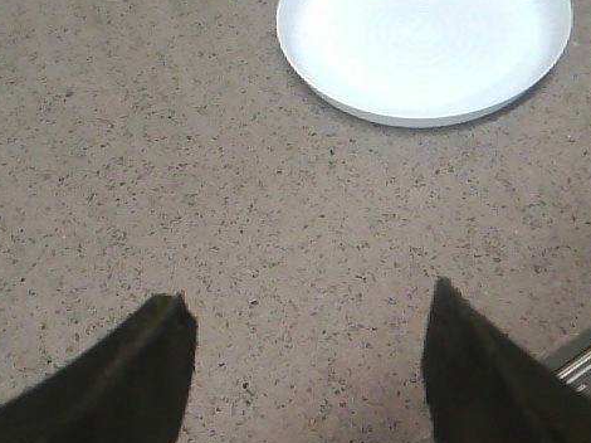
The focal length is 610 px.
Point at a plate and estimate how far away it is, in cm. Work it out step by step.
Position in the image: (424, 23)
Edges: (277, 26), (571, 26)
Size in the image = 571 − 277 = 294 px
True size ≈ 18.1 cm
Distance = focal length × true size / size in the image = 610 × 18.1 / 294 = 37.6 cm
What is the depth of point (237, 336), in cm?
30.5
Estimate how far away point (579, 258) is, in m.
0.311
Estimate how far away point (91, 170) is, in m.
0.372
